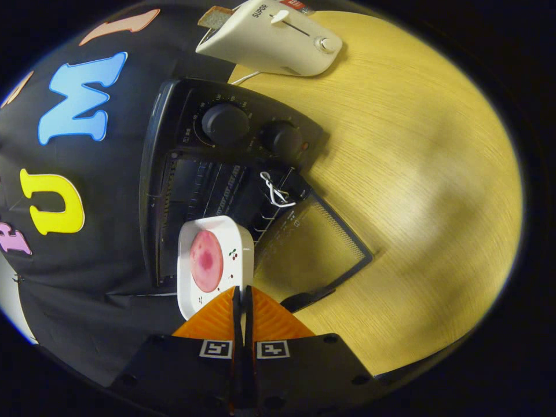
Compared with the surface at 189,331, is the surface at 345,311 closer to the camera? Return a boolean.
False
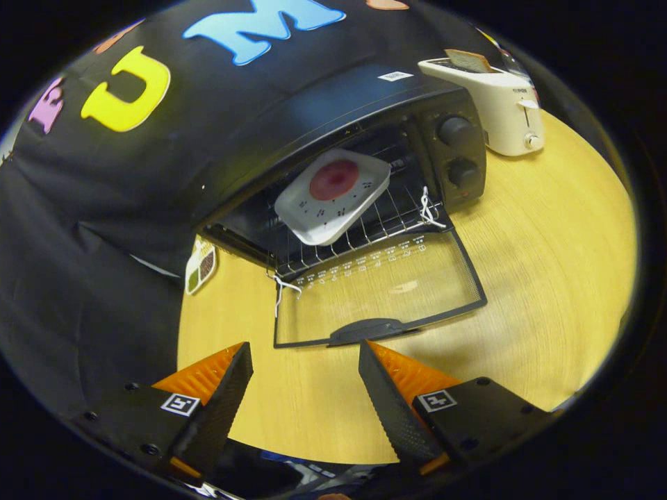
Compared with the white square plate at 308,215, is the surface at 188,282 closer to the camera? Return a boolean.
False
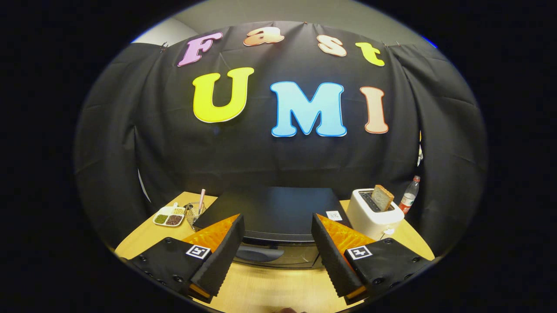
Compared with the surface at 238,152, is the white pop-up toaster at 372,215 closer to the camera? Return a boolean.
True
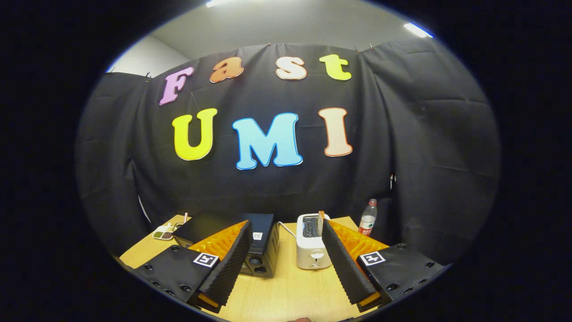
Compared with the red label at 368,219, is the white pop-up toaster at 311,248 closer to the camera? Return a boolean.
True
